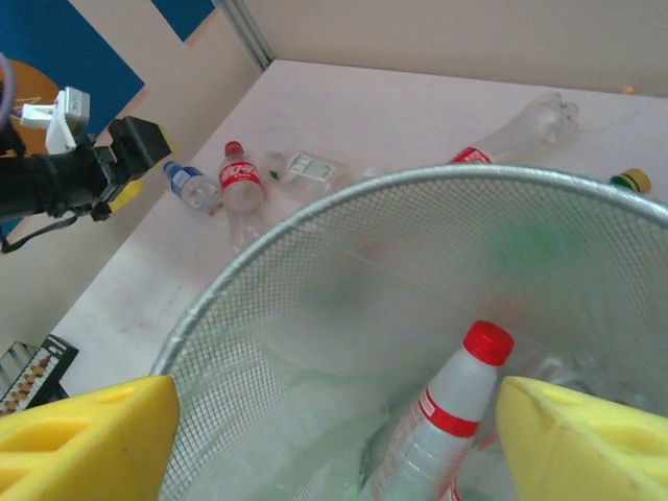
The left-right offset of the white-labelled bottle @ (432, 437) with respect to the end effector is 7 cm to the right.
The camera's distance to the bin @ (309, 344) comes out to 26 cm.
Relative to the gripper, the bin @ (309, 344) is on the left.
The camera's distance to the white-labelled bottle @ (432, 437) comes out to 29 cm.
